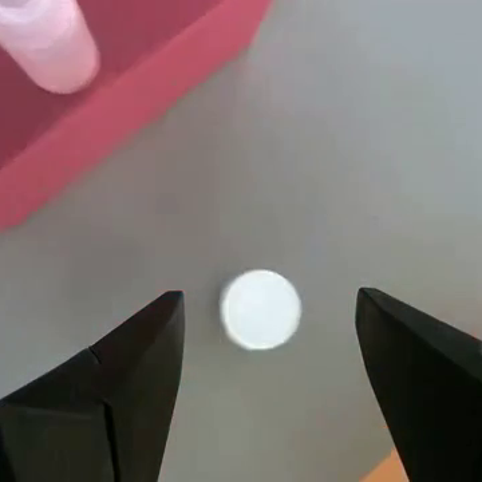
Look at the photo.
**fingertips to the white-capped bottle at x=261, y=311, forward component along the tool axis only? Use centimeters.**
Ignoring sideways offset, the white-capped bottle at x=261, y=311 is ahead of the fingertips along the approach axis by 8.2 centimeters.

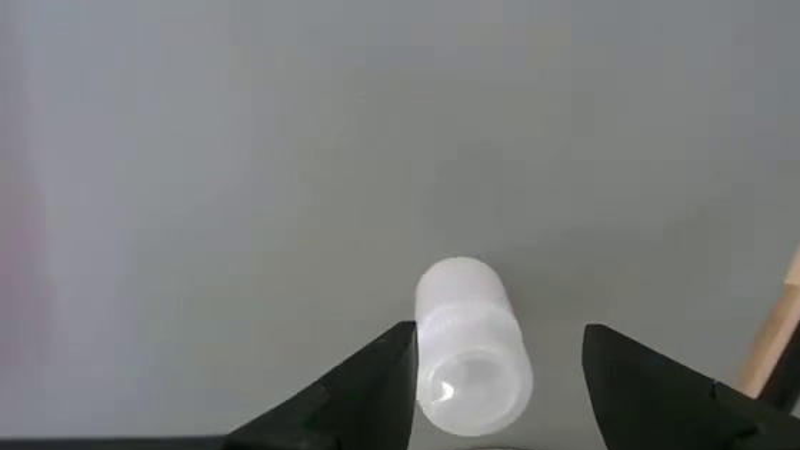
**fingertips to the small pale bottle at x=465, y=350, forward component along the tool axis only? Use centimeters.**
Ignoring sideways offset, the small pale bottle at x=465, y=350 is ahead of the fingertips along the approach axis by 0.9 centimeters.

